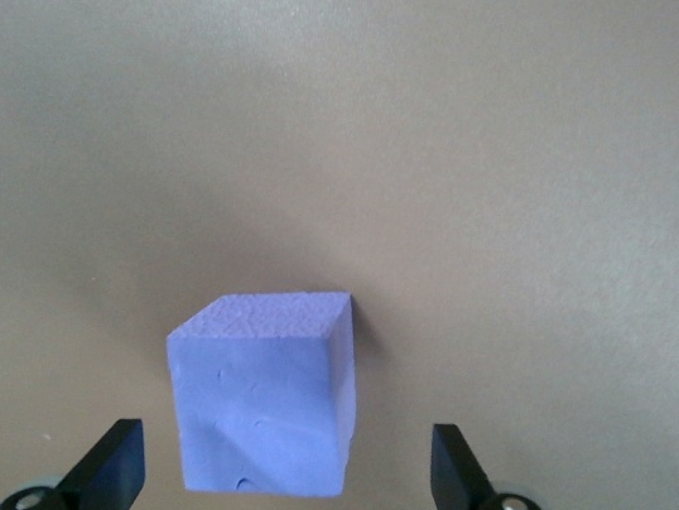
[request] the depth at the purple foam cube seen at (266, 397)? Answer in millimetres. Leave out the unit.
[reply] 158
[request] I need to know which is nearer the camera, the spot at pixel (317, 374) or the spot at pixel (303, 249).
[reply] spot at pixel (317, 374)
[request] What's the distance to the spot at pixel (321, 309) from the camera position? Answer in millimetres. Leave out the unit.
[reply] 188
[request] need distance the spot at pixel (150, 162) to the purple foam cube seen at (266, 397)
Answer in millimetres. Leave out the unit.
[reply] 121
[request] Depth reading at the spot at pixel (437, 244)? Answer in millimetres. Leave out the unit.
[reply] 206
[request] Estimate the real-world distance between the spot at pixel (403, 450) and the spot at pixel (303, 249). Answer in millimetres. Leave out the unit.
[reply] 102
